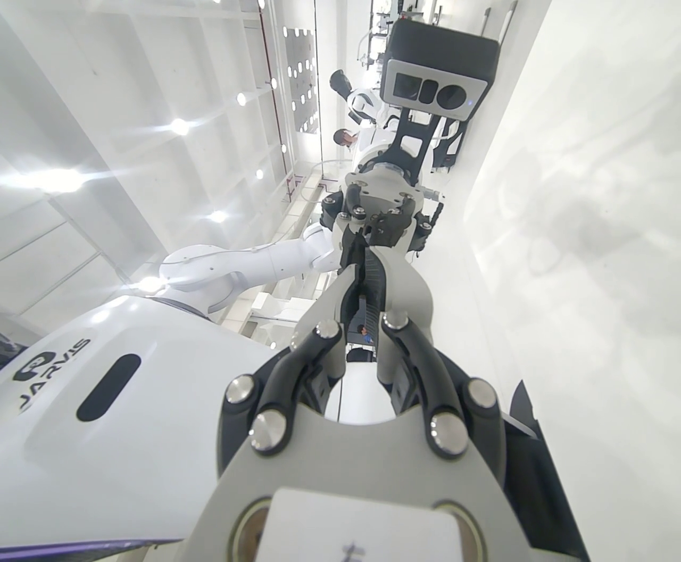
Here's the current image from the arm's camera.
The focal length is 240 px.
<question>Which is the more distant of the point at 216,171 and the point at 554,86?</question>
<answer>The point at 216,171.</answer>
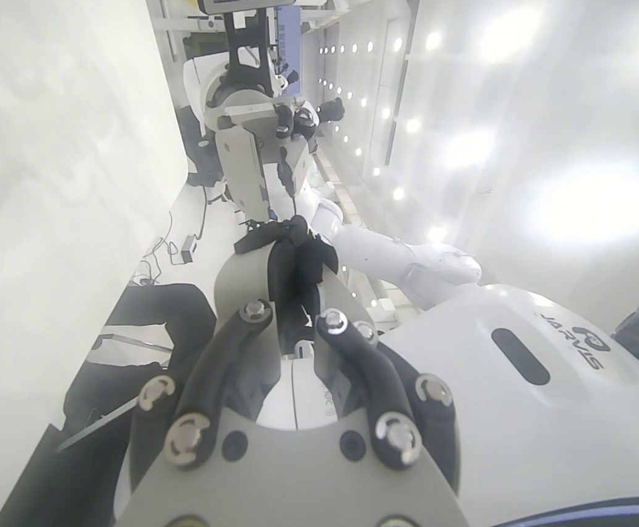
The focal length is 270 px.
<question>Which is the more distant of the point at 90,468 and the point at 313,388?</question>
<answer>The point at 90,468.</answer>
